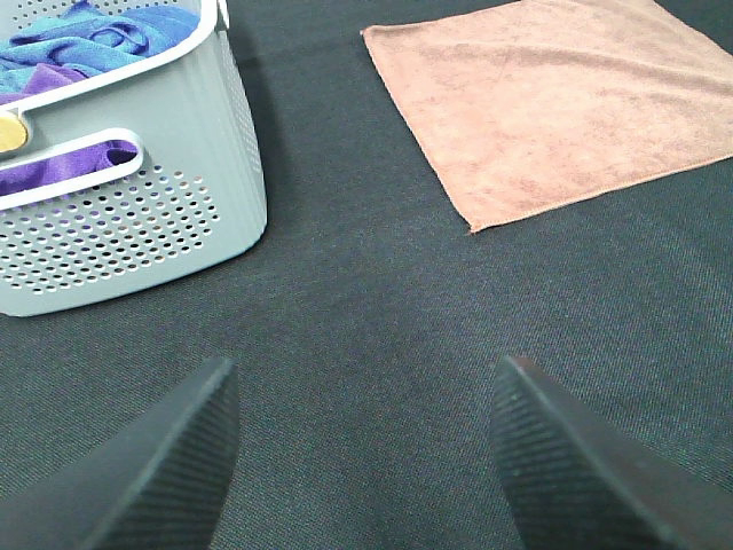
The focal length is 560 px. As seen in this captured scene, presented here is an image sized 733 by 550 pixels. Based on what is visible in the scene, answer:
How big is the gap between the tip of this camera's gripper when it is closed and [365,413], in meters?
0.267

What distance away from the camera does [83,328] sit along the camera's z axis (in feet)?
1.460

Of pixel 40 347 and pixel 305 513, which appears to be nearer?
pixel 305 513

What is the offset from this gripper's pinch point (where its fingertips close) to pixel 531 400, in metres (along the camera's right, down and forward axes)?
(0.030, -0.005, -0.021)

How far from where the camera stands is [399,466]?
1.154 feet

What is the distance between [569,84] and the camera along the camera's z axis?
576mm

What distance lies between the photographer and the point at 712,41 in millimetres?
597

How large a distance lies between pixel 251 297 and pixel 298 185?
128 millimetres

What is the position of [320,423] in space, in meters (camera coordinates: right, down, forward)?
(-0.029, 0.115, 0.375)

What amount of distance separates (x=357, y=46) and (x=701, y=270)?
0.437 m

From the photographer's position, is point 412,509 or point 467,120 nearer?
point 412,509

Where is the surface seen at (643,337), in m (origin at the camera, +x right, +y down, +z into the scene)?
(0.192, 0.060, 0.392)

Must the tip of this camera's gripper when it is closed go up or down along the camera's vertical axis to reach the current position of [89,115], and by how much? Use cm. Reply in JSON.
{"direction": "up", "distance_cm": 11.0}

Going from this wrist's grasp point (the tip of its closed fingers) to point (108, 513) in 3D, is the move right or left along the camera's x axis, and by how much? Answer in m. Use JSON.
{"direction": "left", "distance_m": 0.029}

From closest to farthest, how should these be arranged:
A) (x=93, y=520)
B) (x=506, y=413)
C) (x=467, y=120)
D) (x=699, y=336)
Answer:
(x=93, y=520), (x=506, y=413), (x=699, y=336), (x=467, y=120)

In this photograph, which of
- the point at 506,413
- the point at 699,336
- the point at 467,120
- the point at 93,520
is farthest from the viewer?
the point at 467,120

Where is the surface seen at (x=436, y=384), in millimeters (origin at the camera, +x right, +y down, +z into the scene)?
(49, 91, 384)

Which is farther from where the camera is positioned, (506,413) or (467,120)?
(467,120)

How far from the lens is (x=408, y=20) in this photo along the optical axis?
2.271 ft

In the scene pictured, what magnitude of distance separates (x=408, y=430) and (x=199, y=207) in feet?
0.699

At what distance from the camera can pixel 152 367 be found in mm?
416

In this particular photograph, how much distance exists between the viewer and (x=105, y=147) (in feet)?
1.189

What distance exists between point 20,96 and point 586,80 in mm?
510

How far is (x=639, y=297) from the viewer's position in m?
0.412

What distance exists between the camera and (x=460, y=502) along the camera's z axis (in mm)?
335

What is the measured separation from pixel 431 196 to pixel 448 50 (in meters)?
0.227

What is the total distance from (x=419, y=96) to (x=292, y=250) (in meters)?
0.231
